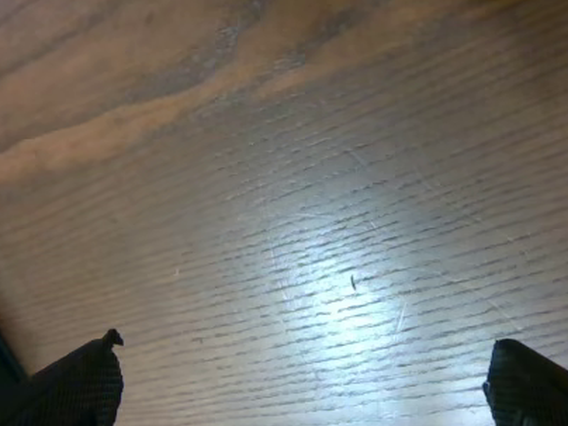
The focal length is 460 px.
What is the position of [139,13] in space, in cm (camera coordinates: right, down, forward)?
(-5.3, -7.4, 17.0)

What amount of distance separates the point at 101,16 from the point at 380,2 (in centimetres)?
10.4

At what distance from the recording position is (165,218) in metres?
0.198

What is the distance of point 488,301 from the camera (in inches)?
6.79

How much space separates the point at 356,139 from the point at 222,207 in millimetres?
62

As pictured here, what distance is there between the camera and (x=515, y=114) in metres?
0.148

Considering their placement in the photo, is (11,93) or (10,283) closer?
(11,93)

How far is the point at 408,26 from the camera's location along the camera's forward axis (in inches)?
5.80

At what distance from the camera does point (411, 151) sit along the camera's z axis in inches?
6.34

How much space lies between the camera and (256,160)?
0.178 metres

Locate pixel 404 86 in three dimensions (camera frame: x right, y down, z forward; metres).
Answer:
(0.041, -0.043, 0.154)

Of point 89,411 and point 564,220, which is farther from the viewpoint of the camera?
point 564,220

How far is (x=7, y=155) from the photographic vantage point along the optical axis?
0.684 feet

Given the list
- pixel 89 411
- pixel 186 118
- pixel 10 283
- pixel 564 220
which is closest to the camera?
pixel 89 411

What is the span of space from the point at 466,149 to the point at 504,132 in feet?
0.043

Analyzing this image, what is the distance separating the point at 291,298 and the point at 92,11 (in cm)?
13.8

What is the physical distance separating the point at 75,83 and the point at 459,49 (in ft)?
0.484

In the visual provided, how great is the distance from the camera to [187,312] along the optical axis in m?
0.213

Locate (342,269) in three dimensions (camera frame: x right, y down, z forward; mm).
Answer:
(24, 23, 184)

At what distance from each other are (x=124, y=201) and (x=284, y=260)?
2.94 inches

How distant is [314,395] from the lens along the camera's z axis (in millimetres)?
210

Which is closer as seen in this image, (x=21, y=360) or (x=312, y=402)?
(x=312, y=402)

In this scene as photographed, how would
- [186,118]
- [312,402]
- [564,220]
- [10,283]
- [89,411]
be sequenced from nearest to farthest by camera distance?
[89,411], [564,220], [186,118], [312,402], [10,283]
